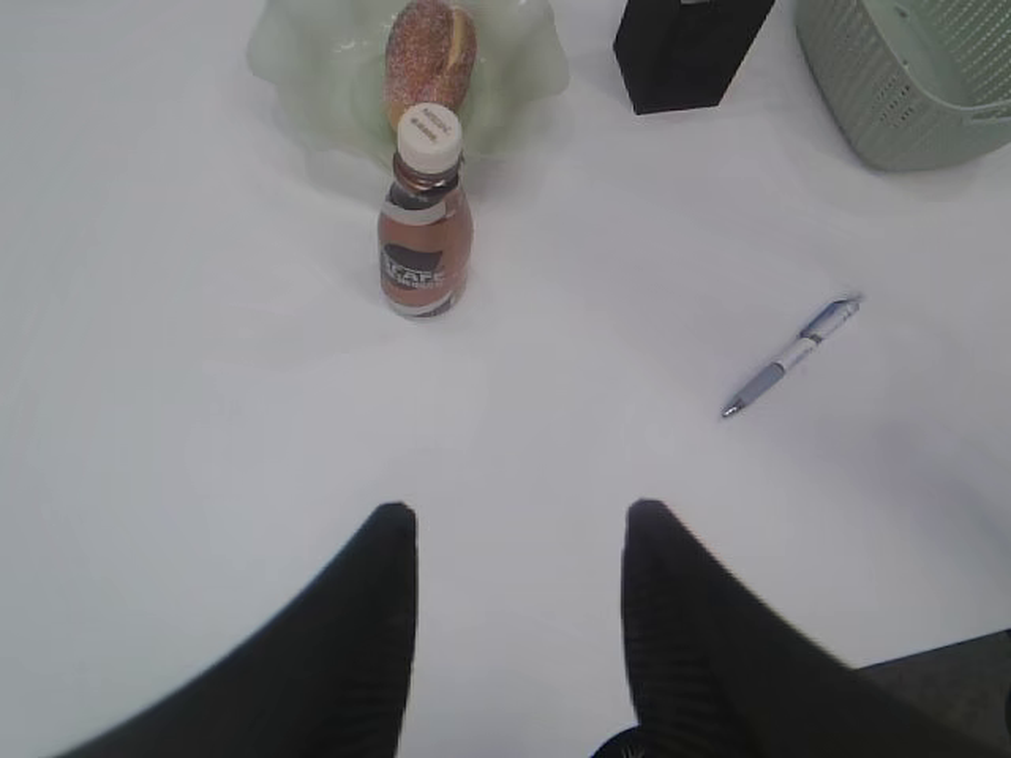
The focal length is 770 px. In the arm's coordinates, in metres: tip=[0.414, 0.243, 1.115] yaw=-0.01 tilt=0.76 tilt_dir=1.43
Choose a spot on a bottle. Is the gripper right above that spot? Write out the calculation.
Bottle: at (427, 228)
Where the gripper would land: (429, 639)
Offset right in the image ≈ -0.016 m
Offset up in the image ≈ 0.211 m
Image right, in the arm's axes = (cos(yaw), sin(yaw)) = (cos(-0.01), sin(-0.01)) = (1.000, -0.010)
Image up, in the arm's axes = (-sin(yaw), cos(yaw)) = (0.010, 1.000)
Move = offset right × image right + offset up × image up = -0.016 × (1.000, -0.010) + 0.211 × (0.010, 1.000) = (-0.014, 0.211) m
Goal = tip + move = (0.414, 0.243) + (-0.014, 0.211) = (0.400, 0.454) m
Distance to move = √((-0.014)² + 0.211²) = 0.211 m
Lined up (within 0.02 m)? 0.211 ≥ 0.02, so no
